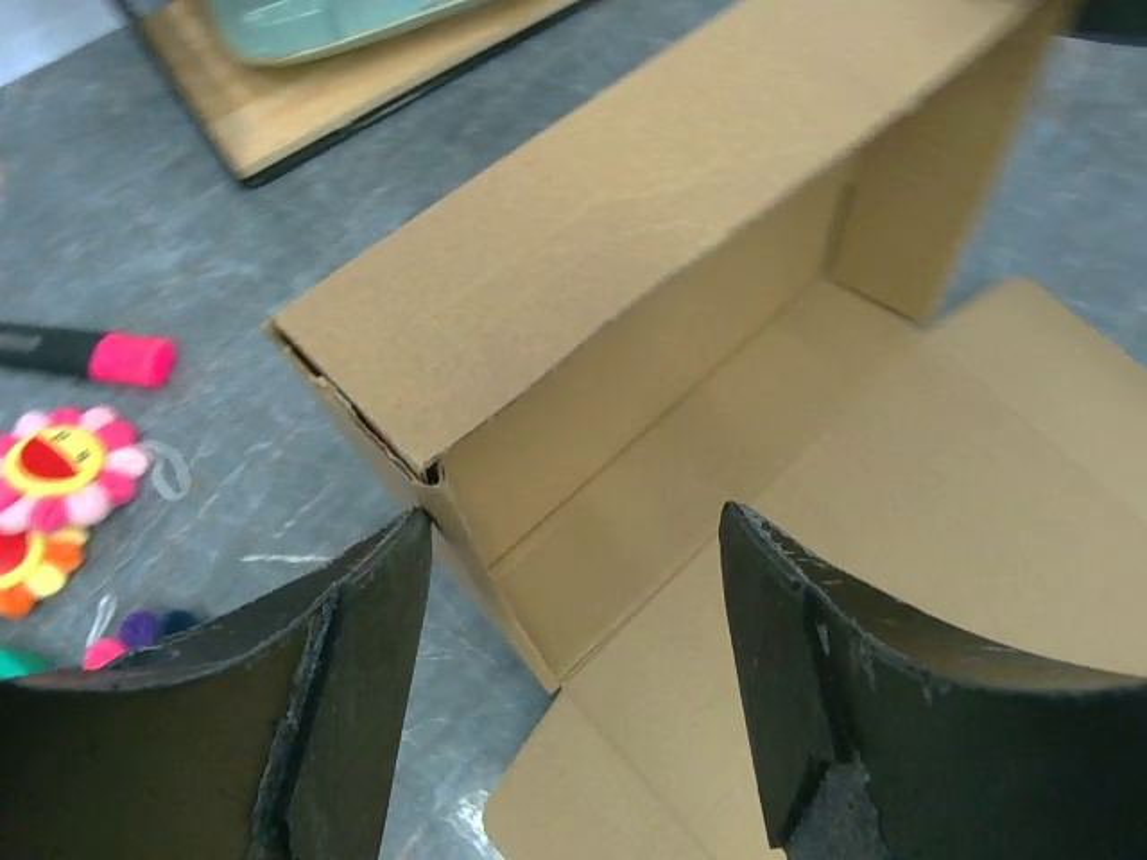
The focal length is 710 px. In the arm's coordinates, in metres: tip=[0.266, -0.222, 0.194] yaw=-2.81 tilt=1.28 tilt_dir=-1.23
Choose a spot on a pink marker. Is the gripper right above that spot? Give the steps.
Pink marker: at (101, 357)
Spot straight below the gripper: (596, 628)
Gap right in the picture ~ -0.251 m
Gap up in the picture ~ 0.135 m
Picture right, in the arm's axes = (cos(yaw), sin(yaw)) = (cos(-2.81), sin(-2.81)) = (-0.946, -0.326)
Picture up, in the arm's axes = (-sin(yaw), cos(yaw)) = (0.326, -0.946)
Move = gap right * picture right + gap up * picture up = -0.251 * (-0.946, -0.326) + 0.135 * (0.326, -0.946) = (0.281, -0.046) m
Target = tip + move = (0.266, -0.222) + (0.281, -0.046) = (0.547, -0.268) m
Distance to move = sqrt(0.281**2 + (-0.046)**2) = 0.285 m
Lined up (within 0.02 m)? 0.285 >= 0.02, so no
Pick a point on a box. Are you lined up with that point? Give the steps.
Box: at (647, 326)
Spot straight below the gripper: (596, 628)
Gap right in the picture ~ 0.024 m
Gap up in the picture ~ 0.109 m
Picture right, in the arm's axes = (cos(yaw), sin(yaw)) = (cos(-2.81), sin(-2.81)) = (-0.946, -0.326)
Picture up, in the arm's axes = (-sin(yaw), cos(yaw)) = (0.326, -0.946)
Move = gap right * picture right + gap up * picture up = 0.024 * (-0.946, -0.326) + 0.109 * (0.326, -0.946) = (0.013, -0.111) m
Target = tip + move = (0.266, -0.222) + (0.013, -0.111) = (0.279, -0.333) m
Distance to move = sqrt(0.013**2 + (-0.111)**2) = 0.112 m
Lined up (within 0.02 m)? 0.112 >= 0.02, so no
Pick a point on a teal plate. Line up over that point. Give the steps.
Teal plate: at (264, 31)
Spot straight below the gripper: (596, 628)
Gap right in the picture ~ -0.193 m
Gap up in the picture ~ 0.342 m
Picture right, in the arm's axes = (cos(yaw), sin(yaw)) = (cos(-2.81), sin(-2.81)) = (-0.946, -0.326)
Picture up, in the arm's axes = (-sin(yaw), cos(yaw)) = (0.326, -0.946)
Move = gap right * picture right + gap up * picture up = -0.193 * (-0.946, -0.326) + 0.342 * (0.326, -0.946) = (0.294, -0.261) m
Target = tip + move = (0.266, -0.222) + (0.294, -0.261) = (0.560, -0.483) m
Distance to move = sqrt(0.294**2 + (-0.261)**2) = 0.393 m
Already lined up (within 0.02 m)? 0.393 >= 0.02, so no
